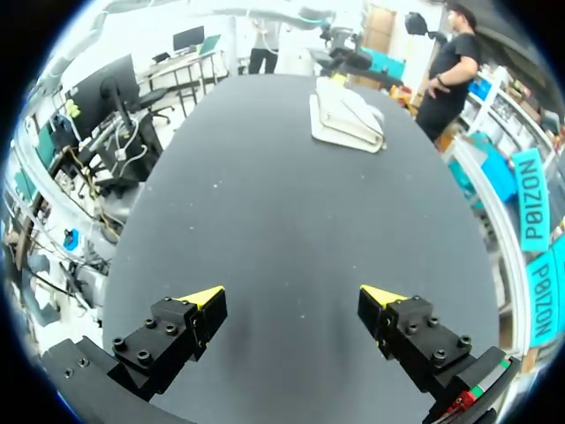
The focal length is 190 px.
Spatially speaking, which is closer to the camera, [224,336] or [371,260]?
[224,336]

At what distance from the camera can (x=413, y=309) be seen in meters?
0.066

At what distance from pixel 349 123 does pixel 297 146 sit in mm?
108

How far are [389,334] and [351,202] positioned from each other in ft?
0.700

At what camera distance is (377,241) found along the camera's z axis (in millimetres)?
231

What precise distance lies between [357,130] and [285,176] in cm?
17.4

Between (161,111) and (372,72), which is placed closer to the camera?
(372,72)

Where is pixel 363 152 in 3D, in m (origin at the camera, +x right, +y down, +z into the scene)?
(0.139, -0.132, 0.331)

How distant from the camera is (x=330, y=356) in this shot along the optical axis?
155 millimetres

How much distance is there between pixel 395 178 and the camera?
0.302 m

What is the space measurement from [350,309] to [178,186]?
29.4cm

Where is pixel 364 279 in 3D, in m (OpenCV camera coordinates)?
(0.085, 0.071, 0.203)

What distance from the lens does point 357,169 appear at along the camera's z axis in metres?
0.302

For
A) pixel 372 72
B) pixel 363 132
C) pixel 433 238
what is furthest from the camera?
pixel 372 72

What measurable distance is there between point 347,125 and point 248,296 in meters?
0.324

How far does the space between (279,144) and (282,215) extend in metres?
0.153

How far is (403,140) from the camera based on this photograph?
389mm

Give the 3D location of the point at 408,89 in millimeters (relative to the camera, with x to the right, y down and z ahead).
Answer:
(2070, -2324, 2253)

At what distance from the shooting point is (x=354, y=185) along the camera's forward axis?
0.280m

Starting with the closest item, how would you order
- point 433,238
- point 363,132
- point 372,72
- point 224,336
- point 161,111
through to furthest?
point 224,336, point 433,238, point 363,132, point 372,72, point 161,111

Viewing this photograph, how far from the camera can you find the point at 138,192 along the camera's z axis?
0.735 meters

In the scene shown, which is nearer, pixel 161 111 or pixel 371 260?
pixel 371 260

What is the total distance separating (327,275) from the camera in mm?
204
